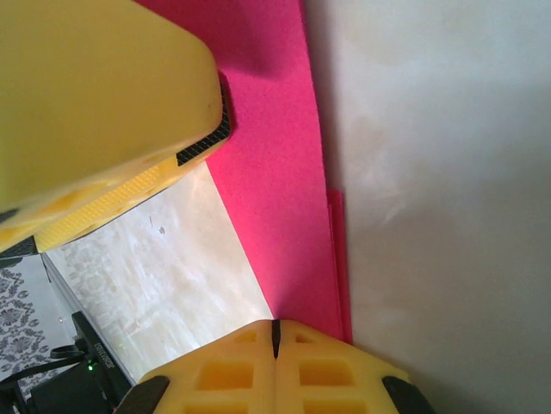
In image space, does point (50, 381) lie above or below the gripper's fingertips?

Below.

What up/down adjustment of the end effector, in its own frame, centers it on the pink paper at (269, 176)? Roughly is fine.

Up 5 cm.

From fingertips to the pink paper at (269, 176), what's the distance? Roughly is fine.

Approximately 5 cm.

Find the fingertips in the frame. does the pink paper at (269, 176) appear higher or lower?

Higher.

